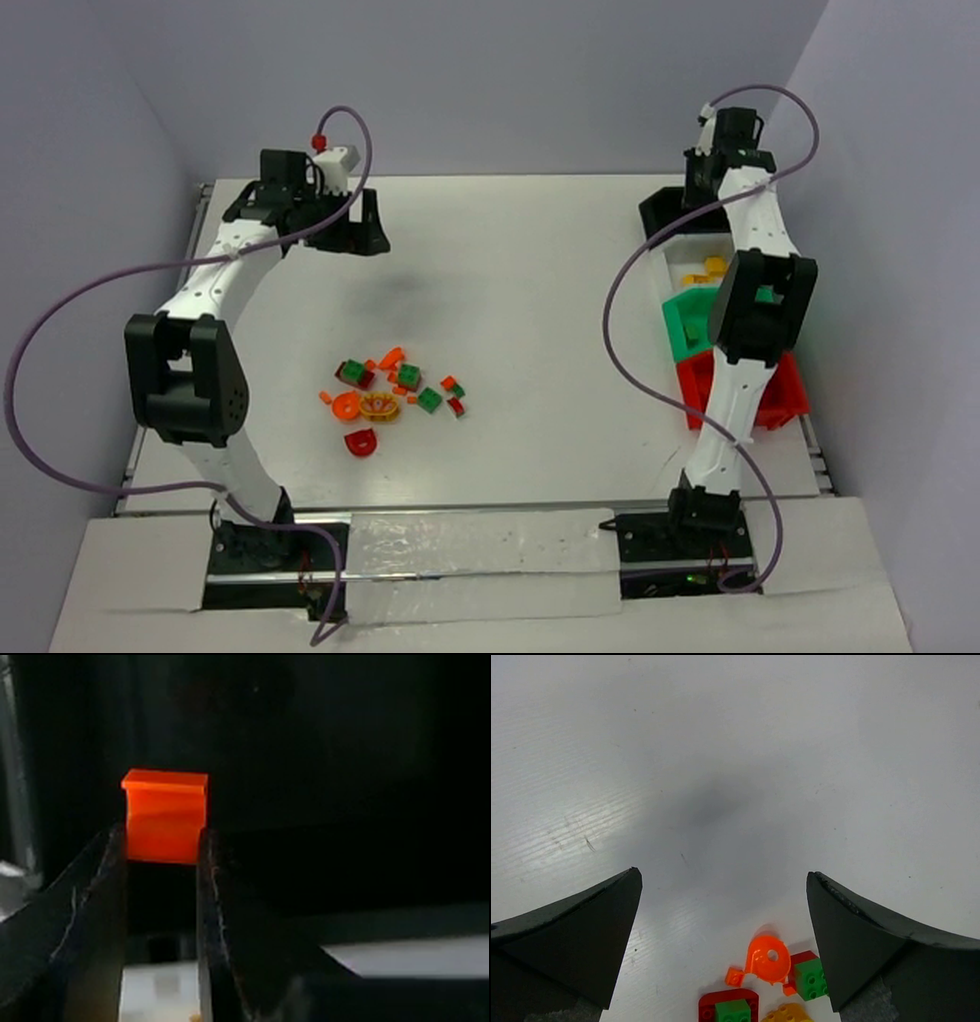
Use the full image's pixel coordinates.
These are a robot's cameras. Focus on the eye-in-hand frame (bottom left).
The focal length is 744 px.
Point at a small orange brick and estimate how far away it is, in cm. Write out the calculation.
Position in the image: (165, 810)
Endpoints: (160, 862), (166, 771)
Size in the image = sqrt((166 - 160)^2 + (862 - 771)^2) = 91 px
Physical size: about 1.8 cm
Distance = focal length * physical size / size in the image = 744 * 1.8 / 91 = 14.7 cm
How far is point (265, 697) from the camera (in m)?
0.25
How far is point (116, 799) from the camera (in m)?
0.26
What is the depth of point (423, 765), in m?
0.25
